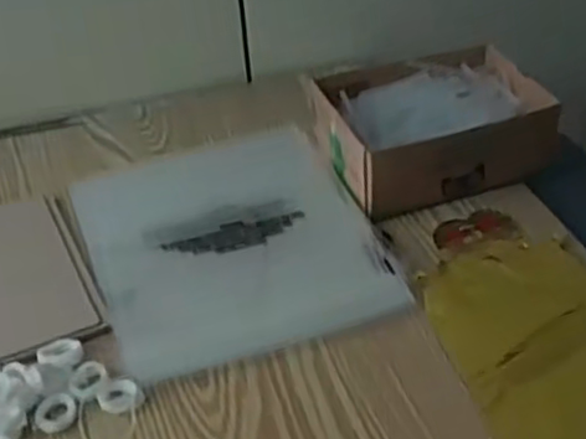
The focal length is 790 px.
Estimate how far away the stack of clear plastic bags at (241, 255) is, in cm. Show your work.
Opposite edges: (102, 295), (369, 221)
Physical size ~ 21.9 cm
Apparent size = sqrt((369 - 102)**2 + (295 - 221)**2) = 277 px
Depth = focal length * physical size / apparent size = 790 * 21.9 / 277 = 62.5 cm
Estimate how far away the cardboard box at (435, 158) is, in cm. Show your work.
Opposite edges: (323, 152), (551, 94)
Physical size ~ 20.5 cm
Apparent size = sqrt((551 - 323)**2 + (152 - 94)**2) = 235 px
Depth = focal length * physical size / apparent size = 790 * 20.5 / 235 = 68.9 cm
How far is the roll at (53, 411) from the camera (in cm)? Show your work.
Opposite edges: (34, 414), (77, 414)
Physical size ~ 2.8 cm
Apparent size = 77 - 34 = 43 px
Depth = focal length * physical size / apparent size = 790 * 2.8 / 43 = 51.4 cm
